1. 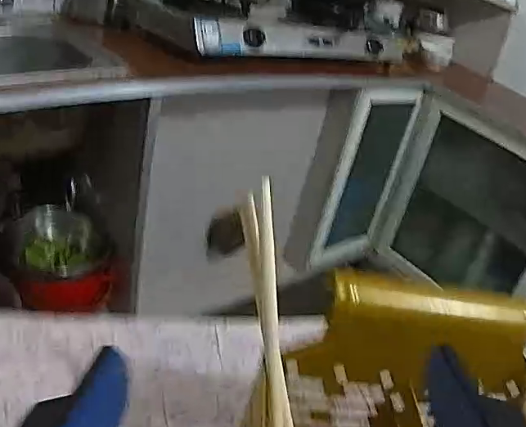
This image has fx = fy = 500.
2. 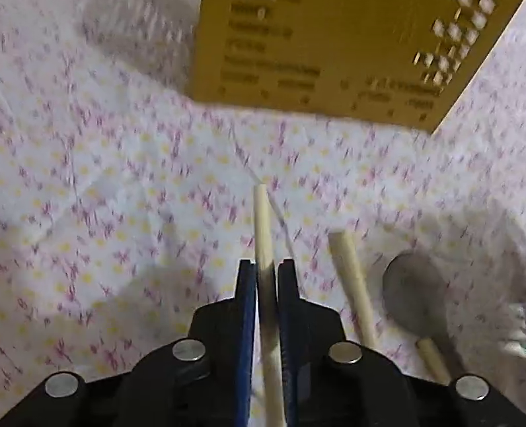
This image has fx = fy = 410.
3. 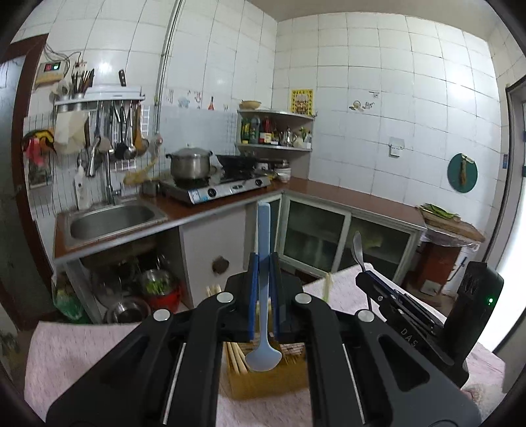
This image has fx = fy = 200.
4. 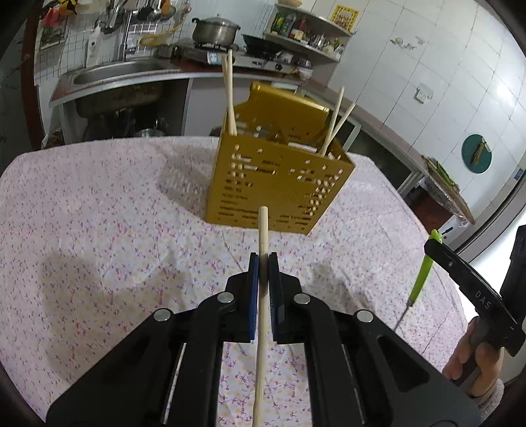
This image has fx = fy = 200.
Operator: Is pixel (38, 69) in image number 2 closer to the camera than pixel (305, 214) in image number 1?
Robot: yep
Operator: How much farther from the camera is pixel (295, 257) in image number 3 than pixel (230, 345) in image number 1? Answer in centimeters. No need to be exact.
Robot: 131
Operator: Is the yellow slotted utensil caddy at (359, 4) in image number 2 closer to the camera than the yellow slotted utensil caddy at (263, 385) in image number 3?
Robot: yep
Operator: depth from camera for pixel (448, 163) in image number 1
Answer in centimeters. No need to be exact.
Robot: 146
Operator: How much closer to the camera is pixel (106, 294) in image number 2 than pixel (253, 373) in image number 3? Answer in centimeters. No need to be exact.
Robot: 3
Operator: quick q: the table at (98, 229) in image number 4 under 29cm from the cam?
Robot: yep
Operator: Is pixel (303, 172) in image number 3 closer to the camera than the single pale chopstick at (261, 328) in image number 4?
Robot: nope
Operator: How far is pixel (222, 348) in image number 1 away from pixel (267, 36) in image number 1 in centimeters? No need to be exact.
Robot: 82
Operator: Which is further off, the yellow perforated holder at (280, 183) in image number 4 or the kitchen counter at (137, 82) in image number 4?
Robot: kitchen counter
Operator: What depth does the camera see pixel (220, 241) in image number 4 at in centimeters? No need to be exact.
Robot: 24
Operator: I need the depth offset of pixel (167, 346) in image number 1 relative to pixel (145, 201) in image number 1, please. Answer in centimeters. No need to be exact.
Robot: -62
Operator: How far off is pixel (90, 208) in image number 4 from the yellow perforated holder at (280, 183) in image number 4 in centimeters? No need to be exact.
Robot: 25
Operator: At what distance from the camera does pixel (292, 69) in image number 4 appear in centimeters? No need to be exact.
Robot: 136
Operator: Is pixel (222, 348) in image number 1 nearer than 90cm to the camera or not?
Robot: yep
